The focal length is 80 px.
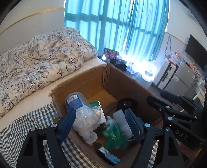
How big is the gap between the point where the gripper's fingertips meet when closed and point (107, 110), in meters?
0.194

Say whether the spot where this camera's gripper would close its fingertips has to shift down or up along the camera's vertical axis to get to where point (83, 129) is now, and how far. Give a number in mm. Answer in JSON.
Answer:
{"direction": "down", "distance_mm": 57}

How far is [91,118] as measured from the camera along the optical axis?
165 mm

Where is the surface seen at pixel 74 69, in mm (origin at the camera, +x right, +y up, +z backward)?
(-151, 112, -445)

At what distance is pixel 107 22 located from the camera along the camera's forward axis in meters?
1.167

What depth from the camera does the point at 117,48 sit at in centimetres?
185.0

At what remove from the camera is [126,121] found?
0.708 feet

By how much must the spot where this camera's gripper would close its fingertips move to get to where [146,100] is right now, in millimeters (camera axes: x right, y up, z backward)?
(89, 12, -3)

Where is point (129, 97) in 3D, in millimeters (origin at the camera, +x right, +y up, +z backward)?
(107, -34, -279)

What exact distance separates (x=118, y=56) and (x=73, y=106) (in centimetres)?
189.4

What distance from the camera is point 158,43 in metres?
1.172

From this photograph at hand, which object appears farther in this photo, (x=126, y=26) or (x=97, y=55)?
(x=126, y=26)

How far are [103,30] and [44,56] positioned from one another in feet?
4.435

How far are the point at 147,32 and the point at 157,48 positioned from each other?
0.461 m

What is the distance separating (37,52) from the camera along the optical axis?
0.399m

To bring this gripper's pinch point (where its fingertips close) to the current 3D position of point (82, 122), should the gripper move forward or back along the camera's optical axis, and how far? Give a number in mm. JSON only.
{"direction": "forward", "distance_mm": 27}

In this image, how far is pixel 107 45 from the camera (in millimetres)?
1691

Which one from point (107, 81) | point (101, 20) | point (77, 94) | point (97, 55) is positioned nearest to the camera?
point (77, 94)

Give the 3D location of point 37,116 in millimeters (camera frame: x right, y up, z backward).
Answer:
(-277, -121, -252)

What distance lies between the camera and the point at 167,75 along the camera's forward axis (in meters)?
1.016

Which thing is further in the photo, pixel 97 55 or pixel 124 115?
pixel 97 55

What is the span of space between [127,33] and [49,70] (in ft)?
6.835

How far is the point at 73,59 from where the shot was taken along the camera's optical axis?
413mm

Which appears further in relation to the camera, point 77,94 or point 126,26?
point 126,26

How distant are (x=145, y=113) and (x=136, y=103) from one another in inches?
1.99

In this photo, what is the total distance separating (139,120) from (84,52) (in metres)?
0.465

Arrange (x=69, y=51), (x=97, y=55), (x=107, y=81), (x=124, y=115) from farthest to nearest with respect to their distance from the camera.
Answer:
(x=97, y=55) → (x=69, y=51) → (x=107, y=81) → (x=124, y=115)
